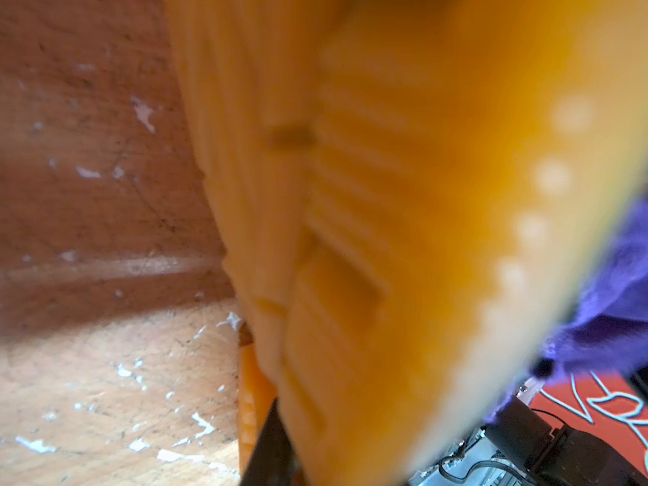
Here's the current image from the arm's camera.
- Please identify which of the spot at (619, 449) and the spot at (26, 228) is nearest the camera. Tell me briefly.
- the spot at (26, 228)
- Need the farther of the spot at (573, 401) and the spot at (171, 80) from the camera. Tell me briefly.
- The spot at (573, 401) lies farther out.
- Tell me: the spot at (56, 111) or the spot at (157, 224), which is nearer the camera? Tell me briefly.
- The spot at (56, 111).
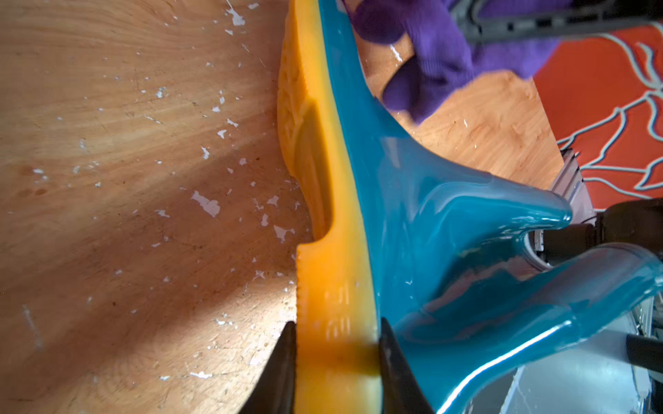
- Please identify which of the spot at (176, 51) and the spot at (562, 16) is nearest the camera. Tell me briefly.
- the spot at (562, 16)
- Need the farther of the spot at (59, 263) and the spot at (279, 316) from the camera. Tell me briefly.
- The spot at (279, 316) lies farther out.
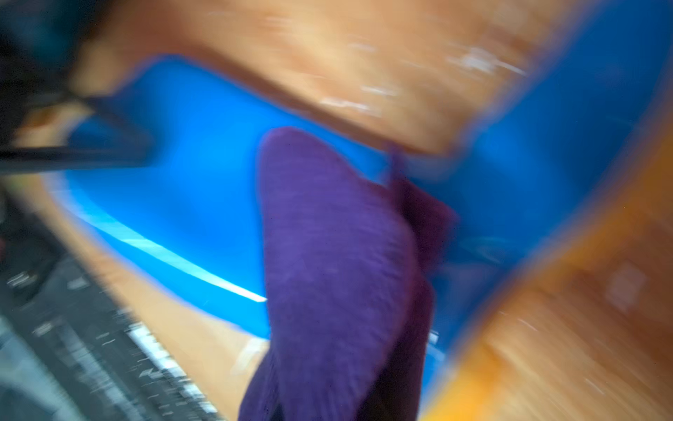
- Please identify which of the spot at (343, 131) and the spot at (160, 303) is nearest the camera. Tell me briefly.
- the spot at (343, 131)
